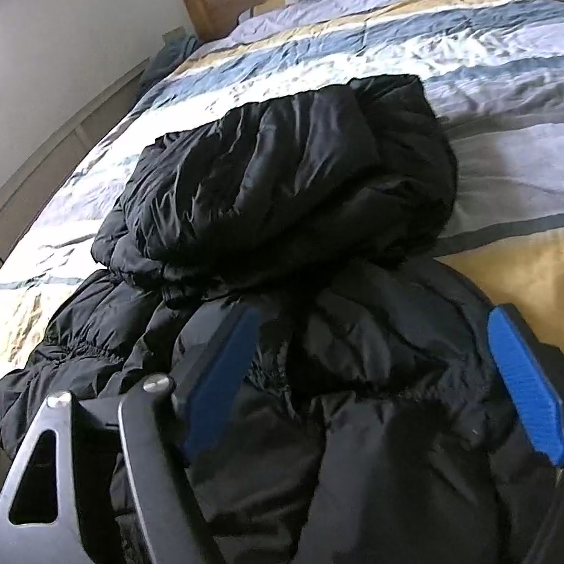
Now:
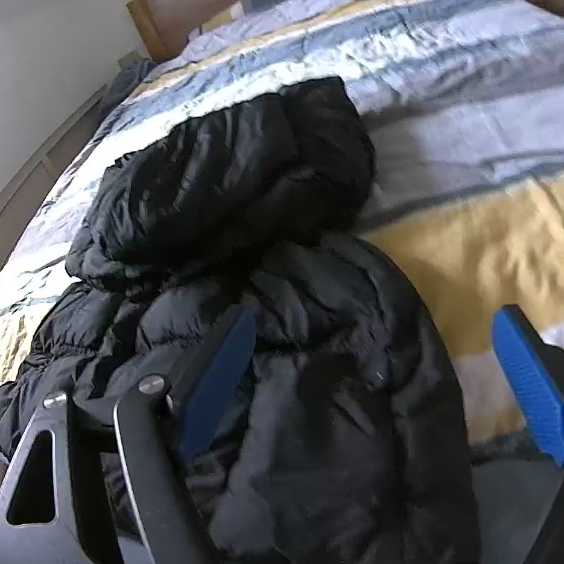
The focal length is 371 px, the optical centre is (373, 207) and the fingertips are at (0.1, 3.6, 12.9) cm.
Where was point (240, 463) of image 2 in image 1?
[311, 526]
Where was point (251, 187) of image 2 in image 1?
[327, 193]
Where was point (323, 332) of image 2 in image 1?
[407, 373]
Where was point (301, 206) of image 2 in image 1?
[382, 221]
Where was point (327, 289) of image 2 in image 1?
[414, 324]
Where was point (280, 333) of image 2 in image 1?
[356, 371]
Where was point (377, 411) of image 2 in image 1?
[476, 476]
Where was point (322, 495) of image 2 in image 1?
out of view
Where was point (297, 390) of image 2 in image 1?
[385, 448]
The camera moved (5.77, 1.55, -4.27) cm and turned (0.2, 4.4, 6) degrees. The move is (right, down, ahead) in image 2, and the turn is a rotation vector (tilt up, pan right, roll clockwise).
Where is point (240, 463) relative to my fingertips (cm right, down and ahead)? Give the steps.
In image 1: (311, 526)
Lens distortion: too large to triangulate
Depth ≈ 17.7 cm
Right of the camera ≈ -8.2 cm
Down from the camera ≈ 15.8 cm
From the fingertips = (right, down, depth) − fingertips = (-8.2, 15.8, 17.7) − (0.1, 3.6, 12.9) = (-8.3, 12.2, 4.8) cm
Between the fingers? no
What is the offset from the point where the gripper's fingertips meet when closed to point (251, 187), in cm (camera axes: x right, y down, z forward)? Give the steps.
In image 1: (327, 193)
Lens distortion: too large to triangulate
Depth ≈ 36.1 cm
Right of the camera ≈ -12.3 cm
Down from the camera ≈ -2.1 cm
From the fingertips = (right, down, depth) − fingertips = (-12.3, -2.1, 36.1) − (0.1, 3.6, 12.9) = (-12.4, -5.7, 23.2) cm
Between the fingers? no
